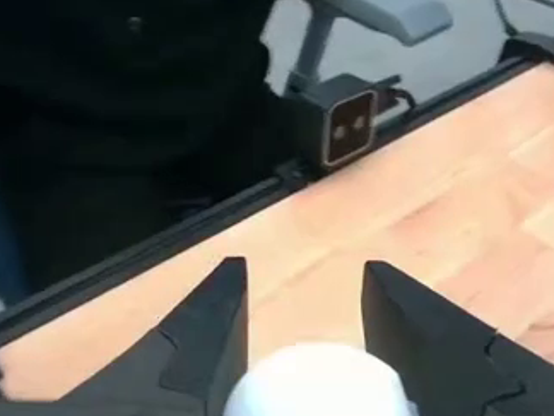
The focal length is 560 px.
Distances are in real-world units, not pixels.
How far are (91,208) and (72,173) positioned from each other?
0.145 feet

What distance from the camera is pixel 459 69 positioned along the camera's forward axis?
2038mm

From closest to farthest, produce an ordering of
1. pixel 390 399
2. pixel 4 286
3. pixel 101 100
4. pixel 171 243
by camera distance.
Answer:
pixel 390 399 → pixel 171 243 → pixel 101 100 → pixel 4 286

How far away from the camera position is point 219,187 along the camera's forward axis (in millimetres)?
693

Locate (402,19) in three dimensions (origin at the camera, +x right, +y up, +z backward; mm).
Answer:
(153, 229, -685)

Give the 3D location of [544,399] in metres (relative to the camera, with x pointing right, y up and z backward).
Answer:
(0.029, -0.020, -0.059)

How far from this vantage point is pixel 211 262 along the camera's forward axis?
30.0 centimetres

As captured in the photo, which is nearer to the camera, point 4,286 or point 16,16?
point 16,16

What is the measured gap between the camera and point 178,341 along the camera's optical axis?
71mm

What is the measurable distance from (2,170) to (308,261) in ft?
1.583

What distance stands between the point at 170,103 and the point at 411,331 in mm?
538

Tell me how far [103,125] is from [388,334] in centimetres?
53.9

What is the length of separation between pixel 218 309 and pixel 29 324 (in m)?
0.220

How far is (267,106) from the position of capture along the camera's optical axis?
73.7 cm

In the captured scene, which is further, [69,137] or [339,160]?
[69,137]

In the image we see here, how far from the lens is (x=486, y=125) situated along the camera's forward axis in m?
0.406

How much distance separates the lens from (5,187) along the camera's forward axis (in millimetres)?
653

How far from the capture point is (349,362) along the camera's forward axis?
7.8cm

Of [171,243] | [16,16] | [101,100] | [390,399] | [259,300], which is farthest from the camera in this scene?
[101,100]

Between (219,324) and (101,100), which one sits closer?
(219,324)

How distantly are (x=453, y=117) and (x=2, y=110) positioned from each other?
444mm

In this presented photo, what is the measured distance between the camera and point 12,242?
0.665 m

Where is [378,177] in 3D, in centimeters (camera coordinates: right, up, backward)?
(6.5, 2.0, -35.9)
